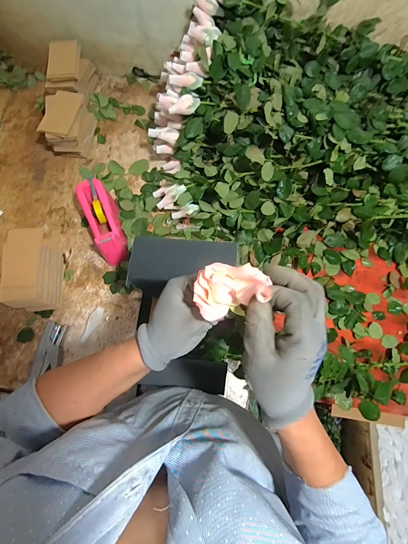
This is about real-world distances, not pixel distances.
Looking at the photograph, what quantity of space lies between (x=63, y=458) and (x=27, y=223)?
698mm

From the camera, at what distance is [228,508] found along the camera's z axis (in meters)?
0.22

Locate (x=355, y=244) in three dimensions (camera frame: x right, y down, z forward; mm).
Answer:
(406, -73, 740)

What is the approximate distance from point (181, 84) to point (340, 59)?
0.43m

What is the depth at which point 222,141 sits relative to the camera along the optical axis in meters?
0.73

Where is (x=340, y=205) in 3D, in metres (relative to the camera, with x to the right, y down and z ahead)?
(0.340, -0.166, 0.689)

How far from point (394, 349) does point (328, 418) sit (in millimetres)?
790

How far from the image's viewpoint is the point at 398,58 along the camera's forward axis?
714 millimetres

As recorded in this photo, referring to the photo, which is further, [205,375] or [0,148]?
[0,148]

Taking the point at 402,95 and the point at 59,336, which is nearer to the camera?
the point at 59,336

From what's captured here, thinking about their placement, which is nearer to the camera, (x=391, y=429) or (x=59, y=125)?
(x=59, y=125)

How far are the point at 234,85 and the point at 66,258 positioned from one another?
61.0 centimetres

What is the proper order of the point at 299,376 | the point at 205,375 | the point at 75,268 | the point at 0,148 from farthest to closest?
1. the point at 0,148
2. the point at 75,268
3. the point at 205,375
4. the point at 299,376

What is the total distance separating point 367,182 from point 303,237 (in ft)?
0.79

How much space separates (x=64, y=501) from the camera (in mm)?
209

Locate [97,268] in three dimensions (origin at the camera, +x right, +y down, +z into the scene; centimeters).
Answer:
(-28.0, -0.9, 72.5)

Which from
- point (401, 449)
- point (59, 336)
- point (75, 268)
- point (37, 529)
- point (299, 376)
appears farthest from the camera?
point (401, 449)

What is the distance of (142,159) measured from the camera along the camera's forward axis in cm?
82.0

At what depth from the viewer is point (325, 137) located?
68.1cm

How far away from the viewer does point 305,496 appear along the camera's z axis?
0.29m

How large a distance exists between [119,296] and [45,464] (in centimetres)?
48.6

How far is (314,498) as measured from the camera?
11.36 inches

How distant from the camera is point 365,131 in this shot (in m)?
0.70
